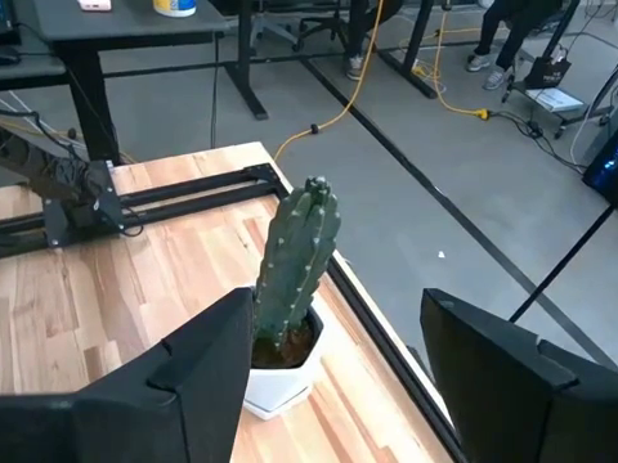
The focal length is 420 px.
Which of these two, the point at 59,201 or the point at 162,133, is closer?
the point at 59,201

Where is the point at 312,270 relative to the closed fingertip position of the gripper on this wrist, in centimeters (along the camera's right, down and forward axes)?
(-0.6, 1.8, 28.4)

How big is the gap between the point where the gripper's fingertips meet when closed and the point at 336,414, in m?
0.53

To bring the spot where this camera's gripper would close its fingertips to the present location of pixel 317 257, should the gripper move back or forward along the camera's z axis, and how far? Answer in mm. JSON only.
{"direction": "forward", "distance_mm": 271}

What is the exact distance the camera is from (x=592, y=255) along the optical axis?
7.267ft

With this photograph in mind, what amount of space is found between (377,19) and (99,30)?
91.19 inches

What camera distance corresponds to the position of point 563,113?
2.99 m

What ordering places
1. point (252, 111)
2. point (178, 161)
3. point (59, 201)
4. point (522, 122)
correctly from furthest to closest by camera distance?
point (522, 122)
point (252, 111)
point (178, 161)
point (59, 201)

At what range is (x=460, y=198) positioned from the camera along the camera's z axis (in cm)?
239.0

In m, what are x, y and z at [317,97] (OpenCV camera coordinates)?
(0.058, -0.962, 2.984)

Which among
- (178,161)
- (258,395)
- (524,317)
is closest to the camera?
(258,395)

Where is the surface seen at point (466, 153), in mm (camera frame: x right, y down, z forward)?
(1027, -509, 2733)

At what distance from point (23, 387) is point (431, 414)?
22.01 inches

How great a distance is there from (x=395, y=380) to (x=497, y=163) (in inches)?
96.00

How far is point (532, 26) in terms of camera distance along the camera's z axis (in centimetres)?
305.6

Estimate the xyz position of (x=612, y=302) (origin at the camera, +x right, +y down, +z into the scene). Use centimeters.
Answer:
(144.1, 34.0, 198.9)

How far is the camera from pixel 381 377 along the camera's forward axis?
632 mm

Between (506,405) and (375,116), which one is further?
(375,116)

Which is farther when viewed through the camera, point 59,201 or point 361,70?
point 361,70

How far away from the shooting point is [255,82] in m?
3.02

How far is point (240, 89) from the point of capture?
2883mm

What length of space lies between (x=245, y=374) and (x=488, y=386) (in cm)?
5.1

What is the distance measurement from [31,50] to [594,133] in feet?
11.22

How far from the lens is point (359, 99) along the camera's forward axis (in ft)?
10.03

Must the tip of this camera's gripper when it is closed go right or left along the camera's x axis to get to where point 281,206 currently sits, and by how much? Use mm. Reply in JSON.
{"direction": "left", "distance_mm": 35}

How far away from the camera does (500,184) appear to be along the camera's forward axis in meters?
2.55

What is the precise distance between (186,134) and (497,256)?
1.85 m
